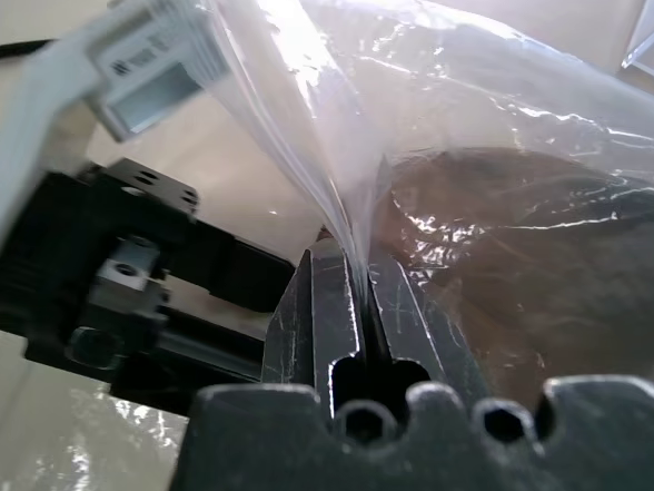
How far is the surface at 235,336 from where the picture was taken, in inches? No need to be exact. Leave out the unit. 5
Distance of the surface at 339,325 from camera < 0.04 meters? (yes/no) No.
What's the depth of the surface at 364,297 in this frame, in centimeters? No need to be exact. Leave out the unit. 8
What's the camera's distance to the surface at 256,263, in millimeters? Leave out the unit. 165
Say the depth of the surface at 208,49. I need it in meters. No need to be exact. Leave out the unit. 0.10
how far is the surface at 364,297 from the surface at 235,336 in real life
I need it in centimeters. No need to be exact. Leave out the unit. 6
